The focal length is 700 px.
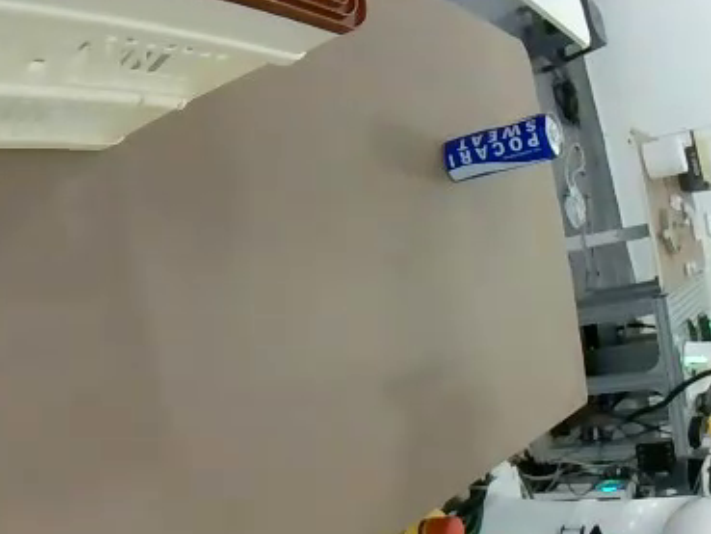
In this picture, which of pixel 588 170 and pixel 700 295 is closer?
pixel 700 295

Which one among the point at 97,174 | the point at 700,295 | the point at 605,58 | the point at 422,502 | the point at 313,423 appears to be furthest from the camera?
the point at 605,58

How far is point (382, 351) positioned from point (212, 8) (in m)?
0.42

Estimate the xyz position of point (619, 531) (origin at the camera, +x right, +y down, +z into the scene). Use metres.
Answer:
(0.345, 0.341, 0.824)

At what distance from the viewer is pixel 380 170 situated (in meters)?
0.68

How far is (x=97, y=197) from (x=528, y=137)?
471mm

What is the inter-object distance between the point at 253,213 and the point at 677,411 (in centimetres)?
211.3

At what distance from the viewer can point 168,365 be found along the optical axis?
1.450 ft

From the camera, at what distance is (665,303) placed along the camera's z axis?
7.251ft

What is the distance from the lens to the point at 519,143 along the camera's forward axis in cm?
73.3

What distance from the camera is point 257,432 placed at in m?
0.49

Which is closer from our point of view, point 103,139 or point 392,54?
point 103,139

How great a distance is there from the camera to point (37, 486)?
0.35 m

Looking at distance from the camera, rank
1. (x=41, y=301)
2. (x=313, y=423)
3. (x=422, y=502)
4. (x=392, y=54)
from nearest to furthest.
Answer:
(x=41, y=301) < (x=313, y=423) < (x=422, y=502) < (x=392, y=54)

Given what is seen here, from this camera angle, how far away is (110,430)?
396mm

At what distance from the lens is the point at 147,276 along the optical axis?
1.447ft

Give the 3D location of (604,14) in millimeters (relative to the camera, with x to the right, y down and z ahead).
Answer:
(1531, -1603, 4011)

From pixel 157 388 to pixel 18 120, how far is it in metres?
0.19

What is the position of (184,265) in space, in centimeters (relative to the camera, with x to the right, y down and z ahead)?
(-11.6, -0.2, 46.7)

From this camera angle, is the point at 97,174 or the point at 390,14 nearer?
the point at 97,174

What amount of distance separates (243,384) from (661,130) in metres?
3.96

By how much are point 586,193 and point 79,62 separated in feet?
13.72

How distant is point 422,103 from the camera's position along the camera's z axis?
0.77m
